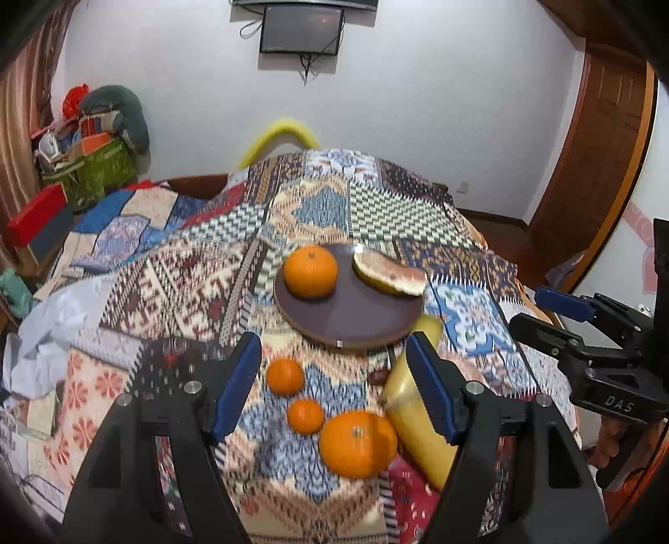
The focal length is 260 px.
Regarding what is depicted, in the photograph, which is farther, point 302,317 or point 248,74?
point 248,74

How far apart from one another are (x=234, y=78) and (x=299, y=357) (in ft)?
4.747

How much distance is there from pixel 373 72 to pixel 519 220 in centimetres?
183.3

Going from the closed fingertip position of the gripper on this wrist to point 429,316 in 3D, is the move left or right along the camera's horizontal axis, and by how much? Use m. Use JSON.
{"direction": "right", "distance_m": 0.103}

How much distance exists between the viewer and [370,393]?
0.788 ft

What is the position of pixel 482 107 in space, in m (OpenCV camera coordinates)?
(0.959, -1.062, 1.224)

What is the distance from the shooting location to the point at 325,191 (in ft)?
1.701

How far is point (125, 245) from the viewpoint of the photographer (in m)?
0.596

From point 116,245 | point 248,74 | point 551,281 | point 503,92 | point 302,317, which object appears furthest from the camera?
point 551,281

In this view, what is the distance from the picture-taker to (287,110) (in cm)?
120.7

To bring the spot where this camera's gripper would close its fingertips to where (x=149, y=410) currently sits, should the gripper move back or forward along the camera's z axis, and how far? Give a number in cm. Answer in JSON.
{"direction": "back", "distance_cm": 7.4}

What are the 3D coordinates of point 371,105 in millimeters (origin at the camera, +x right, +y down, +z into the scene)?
(202, -934, 1233)

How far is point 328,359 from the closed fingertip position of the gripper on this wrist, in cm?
14.9

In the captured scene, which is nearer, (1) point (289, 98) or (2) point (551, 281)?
(1) point (289, 98)

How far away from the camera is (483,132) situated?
53.30 inches

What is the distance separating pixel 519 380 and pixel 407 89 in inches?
59.17

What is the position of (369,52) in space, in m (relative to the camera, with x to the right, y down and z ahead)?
(0.183, -1.168, 1.001)

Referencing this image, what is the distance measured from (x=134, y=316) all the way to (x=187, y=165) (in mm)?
1425

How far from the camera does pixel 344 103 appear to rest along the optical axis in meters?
1.214

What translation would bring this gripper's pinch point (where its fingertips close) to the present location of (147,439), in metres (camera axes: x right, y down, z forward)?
(-0.056, 0.016, -0.082)

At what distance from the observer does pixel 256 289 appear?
1.049ft

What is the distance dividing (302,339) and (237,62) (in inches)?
56.84

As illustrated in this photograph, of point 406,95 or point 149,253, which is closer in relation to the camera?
point 149,253

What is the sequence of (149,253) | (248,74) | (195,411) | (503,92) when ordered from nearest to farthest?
1. (195,411)
2. (149,253)
3. (248,74)
4. (503,92)

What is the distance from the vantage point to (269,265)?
0.369m

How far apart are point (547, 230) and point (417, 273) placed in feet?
6.865

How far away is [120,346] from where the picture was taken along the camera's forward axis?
231 mm
